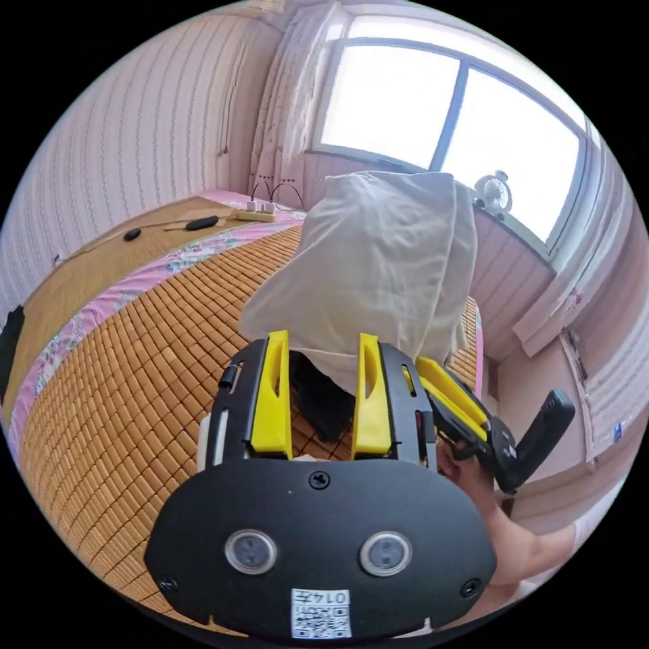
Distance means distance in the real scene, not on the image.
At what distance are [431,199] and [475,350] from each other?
18.62 inches

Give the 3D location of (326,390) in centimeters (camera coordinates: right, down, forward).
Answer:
(-0.1, 9.0, 28.2)

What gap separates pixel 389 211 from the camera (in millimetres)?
195

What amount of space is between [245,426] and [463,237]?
30.0cm

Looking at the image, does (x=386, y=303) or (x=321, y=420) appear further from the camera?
(x=321, y=420)

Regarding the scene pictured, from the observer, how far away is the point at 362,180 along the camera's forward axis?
0.206m

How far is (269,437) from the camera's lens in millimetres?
62

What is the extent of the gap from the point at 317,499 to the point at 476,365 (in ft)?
1.929

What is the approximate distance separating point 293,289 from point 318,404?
0.177 m

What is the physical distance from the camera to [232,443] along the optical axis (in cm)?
5.8

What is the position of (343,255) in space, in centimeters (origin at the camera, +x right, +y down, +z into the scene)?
(1.6, -7.7, 18.7)

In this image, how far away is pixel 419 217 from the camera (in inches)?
7.77

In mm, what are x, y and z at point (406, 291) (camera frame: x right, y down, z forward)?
(87, -44, 196)

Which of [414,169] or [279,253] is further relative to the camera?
[414,169]

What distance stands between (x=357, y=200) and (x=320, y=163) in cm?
150.9

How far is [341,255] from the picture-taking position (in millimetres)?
187

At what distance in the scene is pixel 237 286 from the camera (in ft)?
1.475

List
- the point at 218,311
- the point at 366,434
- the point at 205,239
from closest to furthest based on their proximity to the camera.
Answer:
1. the point at 366,434
2. the point at 218,311
3. the point at 205,239

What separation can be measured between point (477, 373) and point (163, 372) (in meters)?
0.732

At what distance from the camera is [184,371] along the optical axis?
281 millimetres

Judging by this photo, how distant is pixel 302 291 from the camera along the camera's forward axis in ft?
0.645

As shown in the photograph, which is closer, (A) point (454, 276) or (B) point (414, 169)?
(A) point (454, 276)

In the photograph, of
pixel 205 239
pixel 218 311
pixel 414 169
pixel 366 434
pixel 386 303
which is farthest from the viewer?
pixel 414 169
